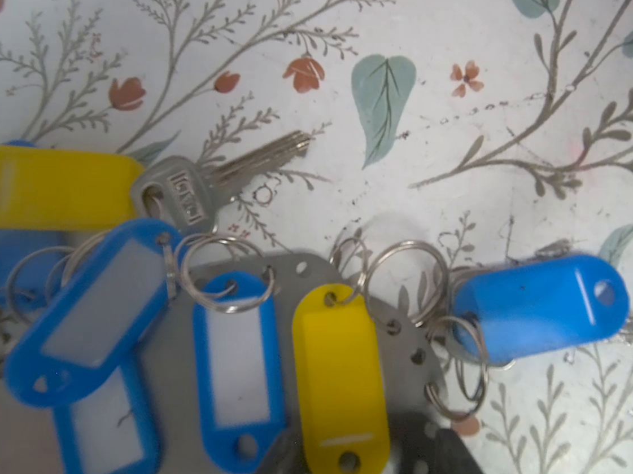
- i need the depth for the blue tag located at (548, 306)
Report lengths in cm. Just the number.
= 9.9
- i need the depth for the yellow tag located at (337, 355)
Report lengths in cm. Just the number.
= 10.0
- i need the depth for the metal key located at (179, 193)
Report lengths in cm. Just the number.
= 11.0
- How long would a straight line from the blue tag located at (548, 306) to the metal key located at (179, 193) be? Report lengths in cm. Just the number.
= 10.6
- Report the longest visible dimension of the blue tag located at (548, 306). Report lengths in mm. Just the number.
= 42
